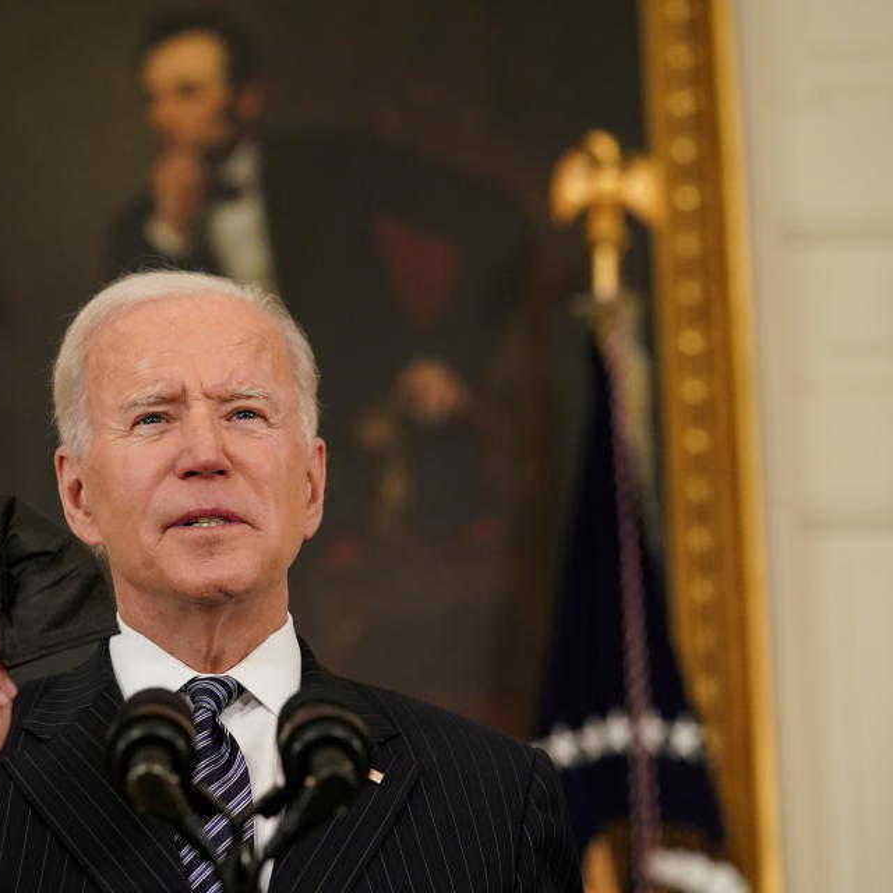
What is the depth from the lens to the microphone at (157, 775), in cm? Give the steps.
Edges: (159, 687), (212, 864)
Real size across the line of sight ≈ 18.4 cm
Size in the image = √((212 − 159)² + (864 − 687)²) = 185 px
Focal length ≈ 3390 px
Depth = focal length × real size ÷ size in the image = 3390 × 18.4 ÷ 185 = 337.2 cm
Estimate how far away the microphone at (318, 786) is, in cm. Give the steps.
Edges: (310, 692), (279, 858)
Real size across the line of sight ≈ 17.0 cm
Size in the image = √((310 − 279)² + (858 − 692)²) = 169 px
Depth = focal length × real size ÷ size in the image = 3390 × 17.0 ÷ 169 = 341.0 cm
